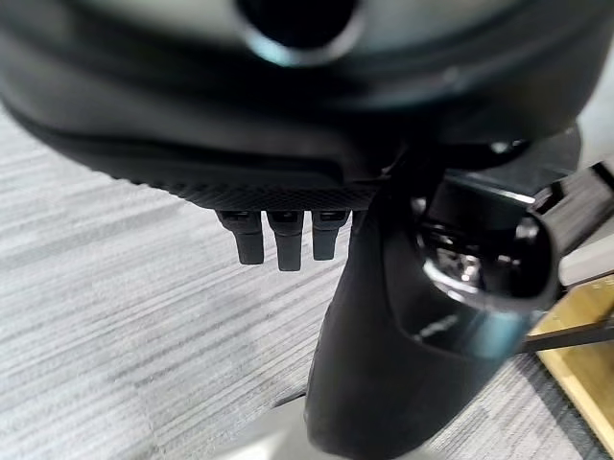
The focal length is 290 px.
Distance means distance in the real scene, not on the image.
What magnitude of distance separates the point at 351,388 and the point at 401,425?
0.014 metres

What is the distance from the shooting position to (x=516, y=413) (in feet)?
1.996

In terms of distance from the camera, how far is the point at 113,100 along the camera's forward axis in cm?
4.9

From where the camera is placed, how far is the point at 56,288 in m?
0.471

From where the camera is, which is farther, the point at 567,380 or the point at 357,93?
the point at 567,380

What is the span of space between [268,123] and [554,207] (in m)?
1.098

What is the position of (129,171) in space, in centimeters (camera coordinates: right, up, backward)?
(-4.1, 1.5, -6.2)

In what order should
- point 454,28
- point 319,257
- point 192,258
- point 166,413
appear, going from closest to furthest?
point 454,28, point 319,257, point 166,413, point 192,258

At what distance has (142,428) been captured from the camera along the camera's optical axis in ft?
1.419

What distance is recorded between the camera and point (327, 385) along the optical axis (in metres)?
0.080

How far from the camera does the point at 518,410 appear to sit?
24.08 inches

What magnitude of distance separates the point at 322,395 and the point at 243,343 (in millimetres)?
472

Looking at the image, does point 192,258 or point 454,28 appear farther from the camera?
point 192,258

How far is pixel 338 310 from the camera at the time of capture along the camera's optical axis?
76mm

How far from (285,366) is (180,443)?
0.613 ft

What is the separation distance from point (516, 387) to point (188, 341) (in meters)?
0.679

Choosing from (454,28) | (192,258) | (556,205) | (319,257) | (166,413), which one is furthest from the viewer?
(556,205)

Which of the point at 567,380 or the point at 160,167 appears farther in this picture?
the point at 567,380

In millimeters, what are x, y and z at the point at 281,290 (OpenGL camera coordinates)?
(-76, -97, -567)

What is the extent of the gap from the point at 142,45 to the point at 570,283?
2.948 feet

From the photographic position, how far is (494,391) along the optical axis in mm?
613

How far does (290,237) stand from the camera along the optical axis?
5.94 inches

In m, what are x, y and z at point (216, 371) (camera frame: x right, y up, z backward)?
(-0.174, -0.217, -0.486)
